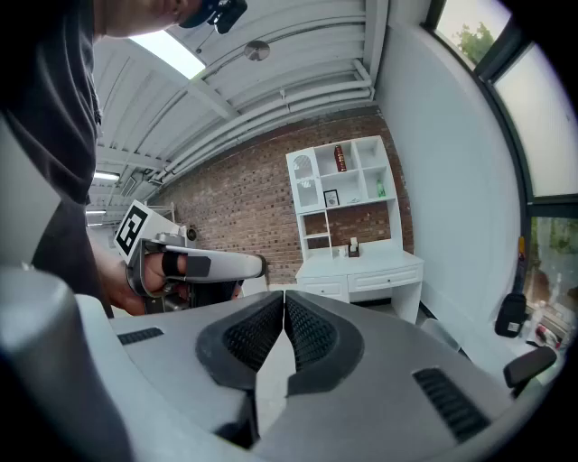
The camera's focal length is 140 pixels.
Question: Tell me the distance between the camera and the point at (340, 158).
Answer: ~1.20 m.

Question: Depth of pixel (231, 243) from the viewer?
Answer: ~2.04 m.

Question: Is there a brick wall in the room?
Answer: Yes, there is a brick wall at the back.

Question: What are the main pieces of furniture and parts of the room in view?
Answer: White desk with shelves, brick wall, white side wall, windows, ceiling lights and pipes.

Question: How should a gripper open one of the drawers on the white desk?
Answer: Grip the drawer's handle and pull it straight out slowly, so the things on the desk don't get shaken.

Question: Taking depth into account, what's the distance between pixel (362, 124) and the point at (340, 158)?
Answer: ~0.78 m.

